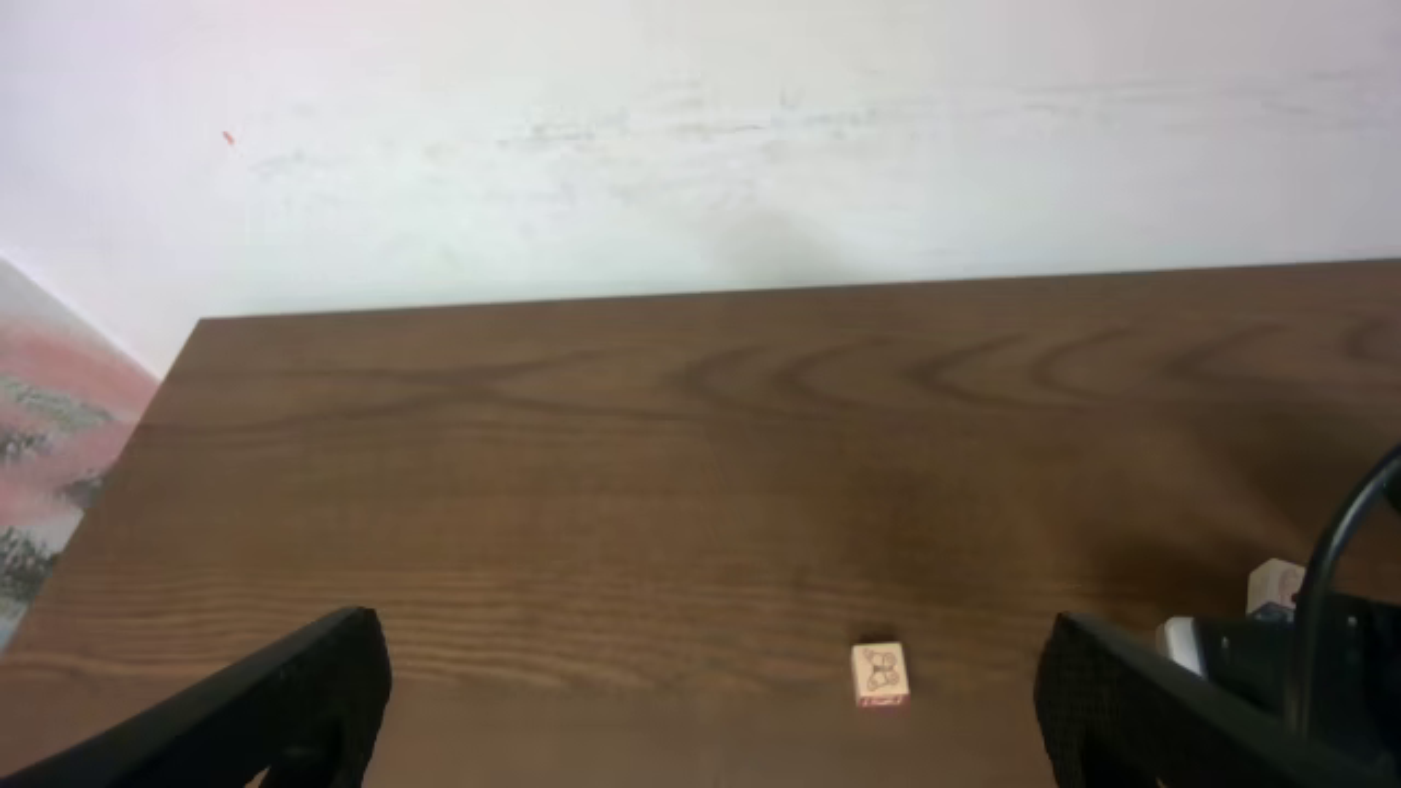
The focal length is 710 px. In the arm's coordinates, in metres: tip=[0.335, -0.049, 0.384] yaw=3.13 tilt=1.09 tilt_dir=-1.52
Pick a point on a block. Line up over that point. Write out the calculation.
Block: pixel (878, 657)
Where the gripper would land: below the image
Error right in the image ~ 0.070 m
Error up in the image ~ 0.098 m
Image right, in the arm's axes = (cos(yaw), sin(yaw)) = (cos(3.13), sin(3.13)) = (-1.000, 0.012)
Image up, in the arm's axes = (-sin(yaw), cos(yaw)) = (-0.012, -1.000)
Move = error right * image right + error up * image up = 0.070 * (-1.000, 0.012) + 0.098 * (-0.012, -1.000) = (-0.071, -0.097) m
Target = tip + move = (0.335, -0.049) + (-0.071, -0.097) = (0.264, -0.146) m
Distance to move = sqrt((-0.071)**2 + (-0.097)**2) = 0.120 m
Lined up already (within 0.02 m)? 0.120 >= 0.02, so no
